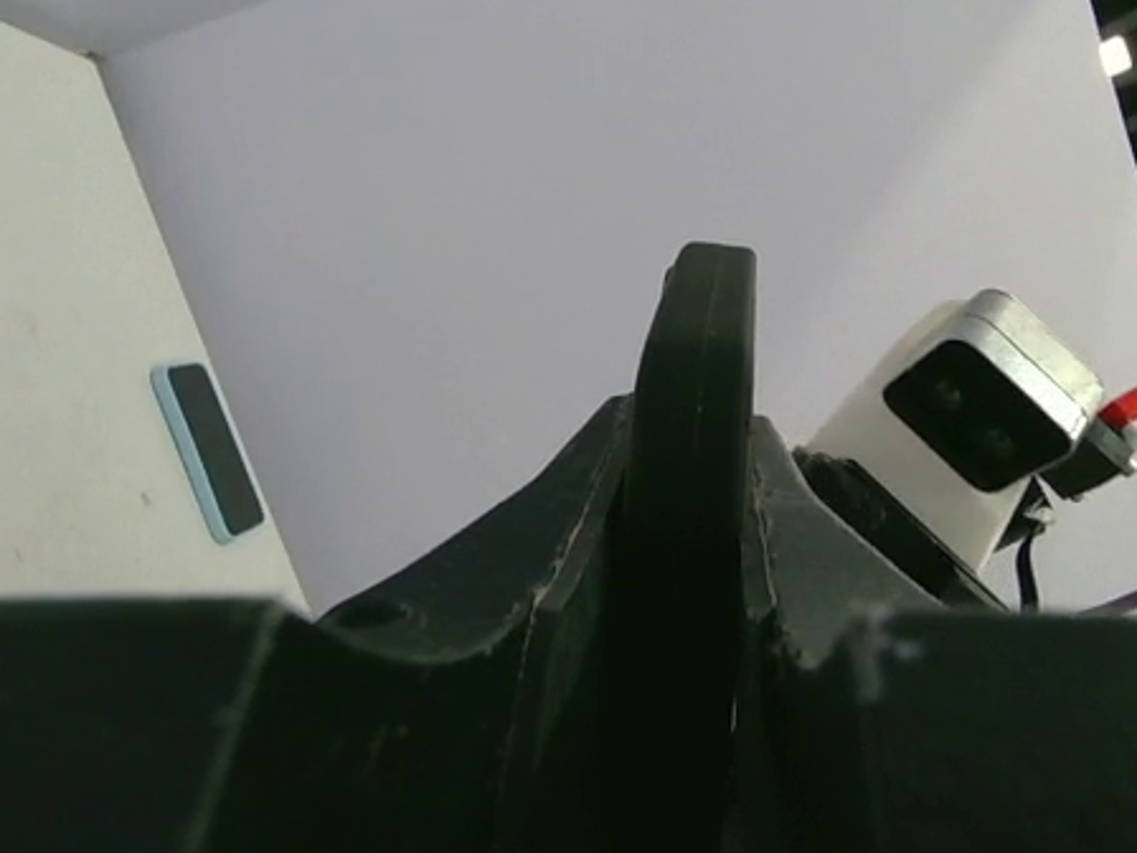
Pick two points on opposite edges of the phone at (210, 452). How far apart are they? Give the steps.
True span ≈ 14.8 cm
Endpoints: (176, 365), (243, 535)
Span in the image = √((243 - 176)² + (535 - 365)²) = 183 px
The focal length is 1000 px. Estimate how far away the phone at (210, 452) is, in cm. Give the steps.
Depth = focal length × true span / span in the image = 1000 × 14.8 / 183 = 80.9 cm
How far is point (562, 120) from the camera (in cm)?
96.5
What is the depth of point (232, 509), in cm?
80.4
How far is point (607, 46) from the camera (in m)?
0.968
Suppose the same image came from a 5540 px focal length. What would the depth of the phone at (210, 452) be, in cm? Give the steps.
Depth = focal length × true span / span in the image = 5540 × 14.8 / 183 = 448.0 cm
